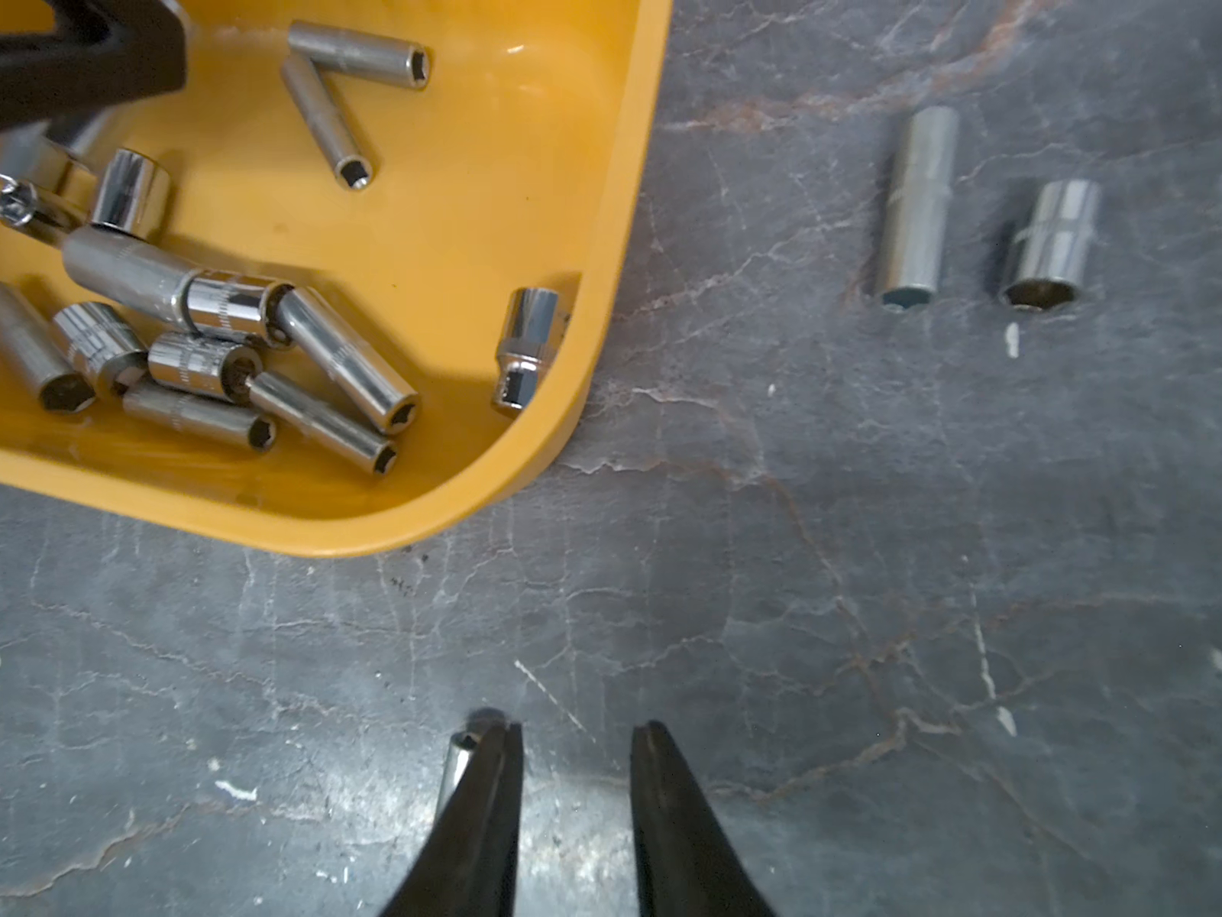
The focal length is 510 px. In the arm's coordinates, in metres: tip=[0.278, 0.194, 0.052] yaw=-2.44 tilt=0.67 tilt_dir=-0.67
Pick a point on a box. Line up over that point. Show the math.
Box: pixel (619, 238)
Where the gripper would land: (603, 692)
Gap right in the image ≈ 0.011 m
Gap up in the image ≈ 0.081 m
Image right, in the arm's axes = (cos(yaw), sin(yaw)) = (cos(-2.44), sin(-2.44)) = (-0.764, -0.645)
Image up, in the arm's axes = (-sin(yaw), cos(yaw)) = (0.645, -0.764)
Move = gap right · image right + gap up · image up = 0.011 · (-0.764, -0.645) + 0.081 · (0.645, -0.764) = (0.044, -0.069) m
Goal = tip + move = (0.278, 0.194) + (0.044, -0.069) = (0.322, 0.125) m
Length of the move = √(0.044² + (-0.069)²) = 0.082 m
Lined up already (within 0.02 m)? 0.082 ≥ 0.02, so no
